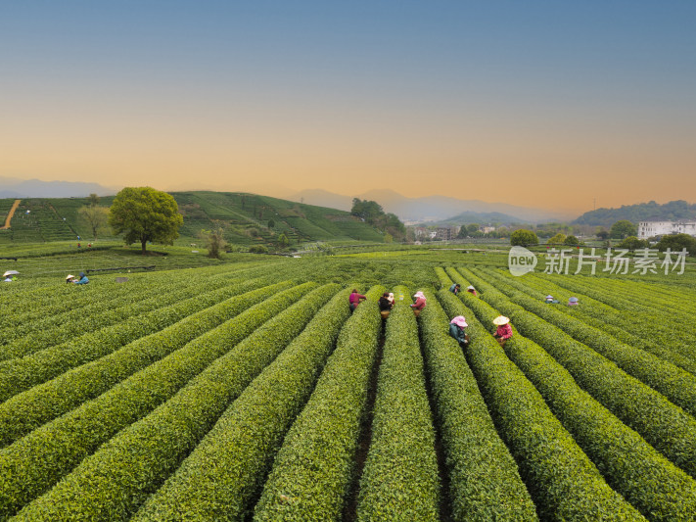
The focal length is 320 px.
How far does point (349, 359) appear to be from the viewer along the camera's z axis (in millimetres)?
12422

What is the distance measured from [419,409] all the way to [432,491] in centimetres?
266

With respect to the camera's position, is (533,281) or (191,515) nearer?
(191,515)

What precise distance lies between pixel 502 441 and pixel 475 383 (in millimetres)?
2306

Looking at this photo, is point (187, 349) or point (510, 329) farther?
point (510, 329)

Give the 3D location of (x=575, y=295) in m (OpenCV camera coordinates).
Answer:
(20.93, 3.24, 30.37)

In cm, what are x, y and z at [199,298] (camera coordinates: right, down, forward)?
(-999, 253, 2070)

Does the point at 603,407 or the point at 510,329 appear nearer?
the point at 603,407

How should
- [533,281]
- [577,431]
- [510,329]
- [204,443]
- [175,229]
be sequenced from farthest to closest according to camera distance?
[175,229], [533,281], [510,329], [577,431], [204,443]

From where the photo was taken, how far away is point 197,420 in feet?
28.7

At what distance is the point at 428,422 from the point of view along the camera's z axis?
904cm

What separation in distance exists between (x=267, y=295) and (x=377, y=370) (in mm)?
11652

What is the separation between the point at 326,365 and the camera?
12144mm

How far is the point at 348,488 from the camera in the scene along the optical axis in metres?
7.54

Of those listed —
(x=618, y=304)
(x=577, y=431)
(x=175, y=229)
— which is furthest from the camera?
(x=175, y=229)

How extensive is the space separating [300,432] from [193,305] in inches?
551

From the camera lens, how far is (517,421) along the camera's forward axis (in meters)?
9.06

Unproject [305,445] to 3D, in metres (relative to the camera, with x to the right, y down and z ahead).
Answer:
(-1.04, 4.48, 7.63)

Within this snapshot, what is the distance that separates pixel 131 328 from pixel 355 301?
12.7 m

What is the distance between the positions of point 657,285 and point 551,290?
24.5 meters

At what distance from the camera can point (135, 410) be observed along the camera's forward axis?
29.6ft

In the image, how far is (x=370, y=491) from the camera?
6691 millimetres

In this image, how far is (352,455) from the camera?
801 centimetres
